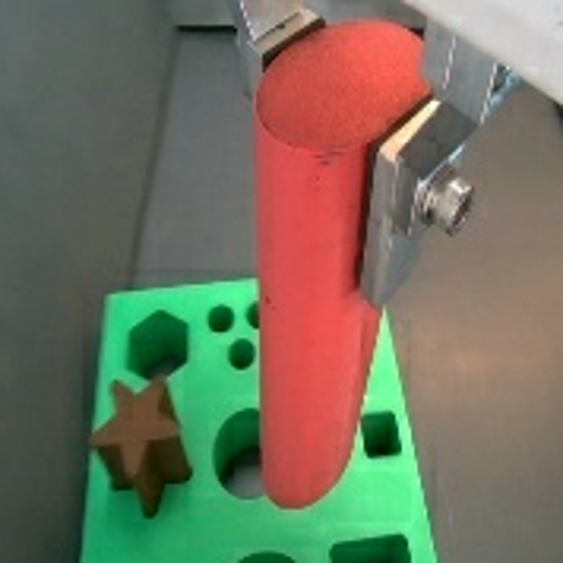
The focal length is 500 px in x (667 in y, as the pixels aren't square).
Prompt: I'm wondering how far the spot at pixel column 115, row 245 is from the spot at pixel column 292, row 156. Use millimetres. Answer in JSON.
Response: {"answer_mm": 394}

Prompt: Compute the depth of the spot at pixel column 45, row 140 in camera coordinates. Use millimetres. Answer in JSON.
Response: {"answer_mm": 458}

Prompt: Please report the distance between the lens and the spot at pixel column 292, row 156. Use millimetres. Answer in JSON.
Response: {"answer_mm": 125}

Prompt: Range to the spot at pixel column 384, row 523? Use millimetres. Answer in JSON.
Response: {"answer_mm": 323}

Prompt: I need the actual distance from the spot at pixel column 245, row 270 to the spot at pixel column 377, row 80, not the on-screen one. Use millimetres. Answer in JSON.
Response: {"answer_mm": 366}

Prompt: Given the spot at pixel column 245, row 270 and the spot at pixel column 377, row 80, return the one closer to the camera. Answer in JSON.
Response: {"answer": "spot at pixel column 377, row 80"}

Prompt: what is distance between the spot at pixel column 384, row 523 and the spot at pixel column 472, row 343
Use millimetres. Answer in JSON.
Response: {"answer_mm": 186}

Prompt: Would you say the spot at pixel column 115, row 245 sits under 200 millimeters away from the camera? Answer in JSON.
Response: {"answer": false}

